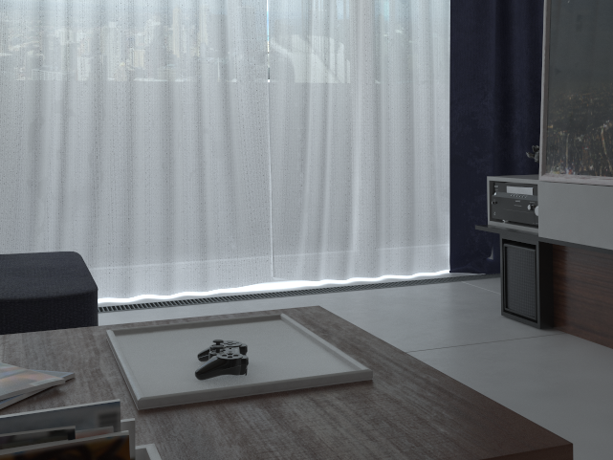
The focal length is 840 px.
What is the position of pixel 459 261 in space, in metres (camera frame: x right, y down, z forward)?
(0.75, 0.15, 4.12)

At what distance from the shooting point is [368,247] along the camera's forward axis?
3.93 meters

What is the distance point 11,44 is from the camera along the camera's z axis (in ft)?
11.1

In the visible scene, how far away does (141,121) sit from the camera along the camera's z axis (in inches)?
141

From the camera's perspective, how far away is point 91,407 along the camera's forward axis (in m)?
0.85

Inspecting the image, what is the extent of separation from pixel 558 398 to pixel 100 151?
7.00 feet

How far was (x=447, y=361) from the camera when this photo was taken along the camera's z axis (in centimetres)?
252

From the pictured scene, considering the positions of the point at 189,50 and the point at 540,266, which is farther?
the point at 189,50

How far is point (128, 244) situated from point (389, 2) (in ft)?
5.33

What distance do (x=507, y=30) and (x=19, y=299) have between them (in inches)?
111

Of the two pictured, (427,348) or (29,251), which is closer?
(427,348)

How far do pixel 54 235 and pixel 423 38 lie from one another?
1.87 metres

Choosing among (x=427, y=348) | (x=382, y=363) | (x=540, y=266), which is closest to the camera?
(x=382, y=363)

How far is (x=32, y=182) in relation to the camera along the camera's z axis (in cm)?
342

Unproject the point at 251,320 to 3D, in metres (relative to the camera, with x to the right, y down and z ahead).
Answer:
(-0.09, 0.15, 1.49)

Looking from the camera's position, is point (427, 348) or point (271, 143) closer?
point (427, 348)

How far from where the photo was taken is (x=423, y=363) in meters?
1.20

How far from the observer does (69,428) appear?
0.83 meters

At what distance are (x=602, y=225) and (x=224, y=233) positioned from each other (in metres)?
1.74

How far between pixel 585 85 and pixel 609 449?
1.22 metres

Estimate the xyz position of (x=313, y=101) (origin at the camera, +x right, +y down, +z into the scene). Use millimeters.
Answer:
(30, -583, 3817)

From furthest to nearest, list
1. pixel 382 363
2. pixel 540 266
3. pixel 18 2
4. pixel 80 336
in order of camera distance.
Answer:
pixel 18 2 > pixel 540 266 > pixel 80 336 > pixel 382 363

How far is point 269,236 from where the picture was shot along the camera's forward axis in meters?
3.78
